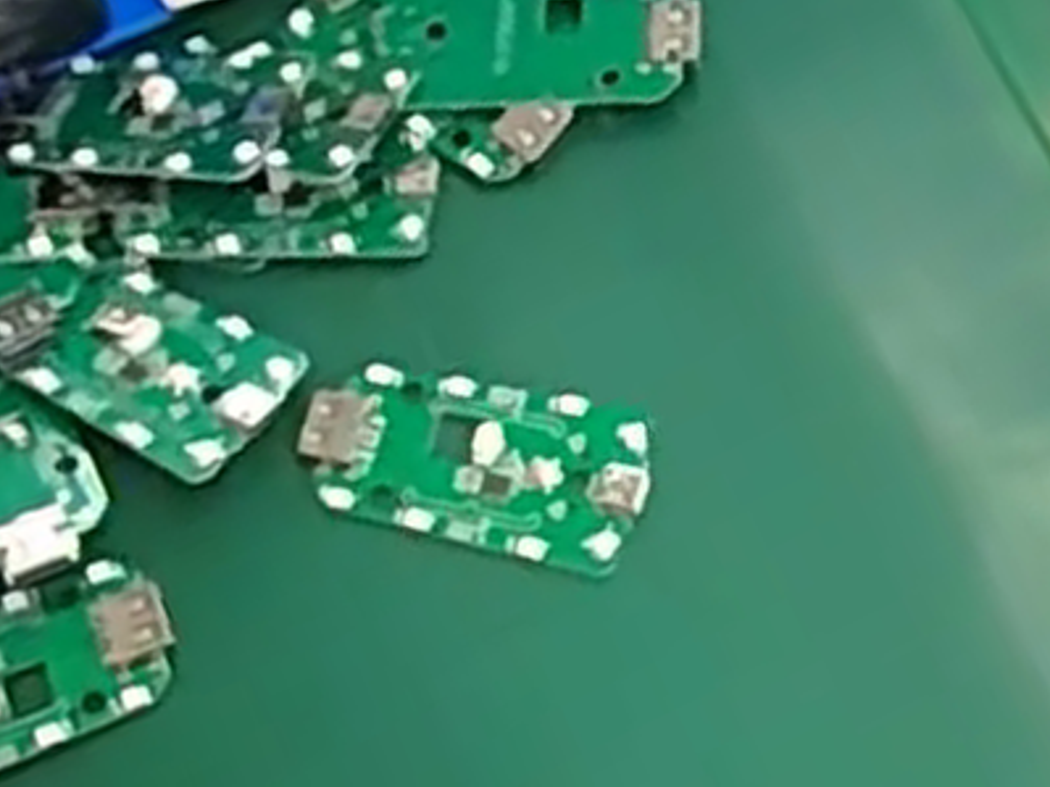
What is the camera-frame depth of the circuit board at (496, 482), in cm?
35.6
